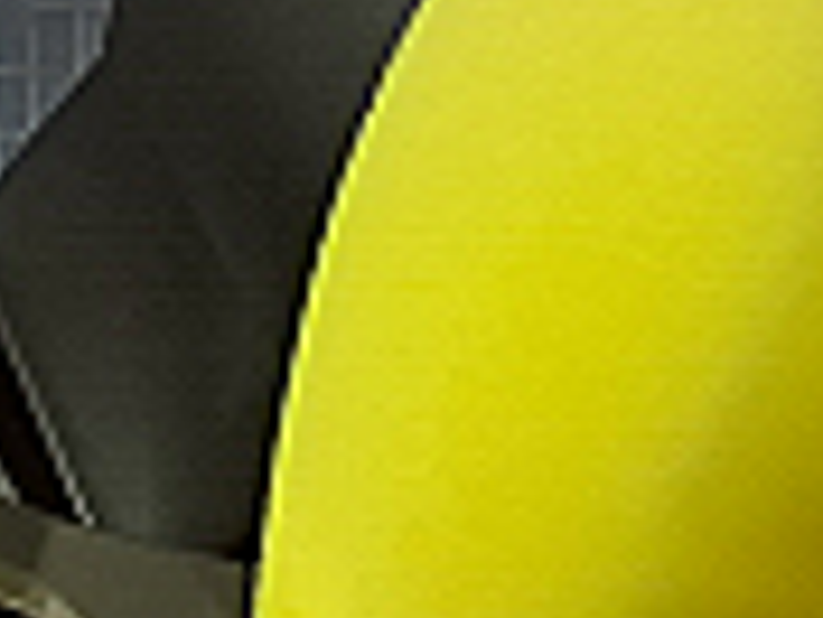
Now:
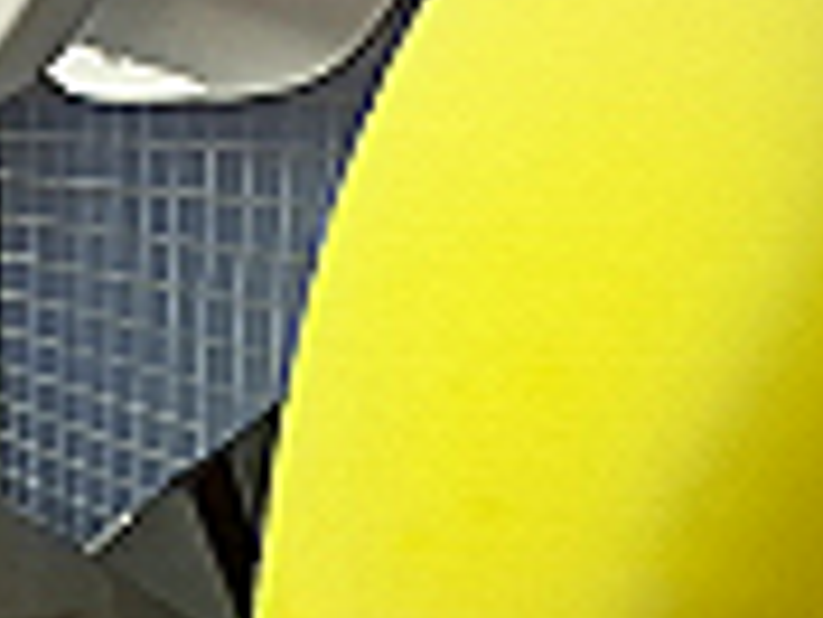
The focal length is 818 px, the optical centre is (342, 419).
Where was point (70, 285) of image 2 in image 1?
out of view
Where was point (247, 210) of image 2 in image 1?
out of view
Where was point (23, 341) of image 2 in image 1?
out of view
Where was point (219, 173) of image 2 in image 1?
out of view
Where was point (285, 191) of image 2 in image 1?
out of view
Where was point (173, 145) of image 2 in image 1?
out of view
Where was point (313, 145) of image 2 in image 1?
out of view
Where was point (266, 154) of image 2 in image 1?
out of view
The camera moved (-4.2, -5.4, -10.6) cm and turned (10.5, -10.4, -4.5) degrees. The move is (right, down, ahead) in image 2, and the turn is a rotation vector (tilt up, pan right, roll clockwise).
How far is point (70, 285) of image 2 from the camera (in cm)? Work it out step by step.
In image 1: out of view, so can't triangulate
Depth ≈ 107.8 cm
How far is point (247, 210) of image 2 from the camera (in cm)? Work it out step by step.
In image 1: out of view, so can't triangulate
Depth ≈ 87.7 cm
